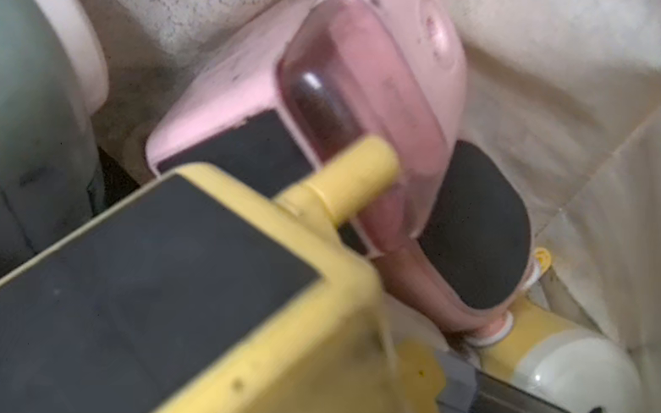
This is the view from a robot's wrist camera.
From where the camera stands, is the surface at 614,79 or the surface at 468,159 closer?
the surface at 614,79

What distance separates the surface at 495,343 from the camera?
approximately 21.3 cm

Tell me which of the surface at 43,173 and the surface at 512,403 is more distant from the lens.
the surface at 512,403

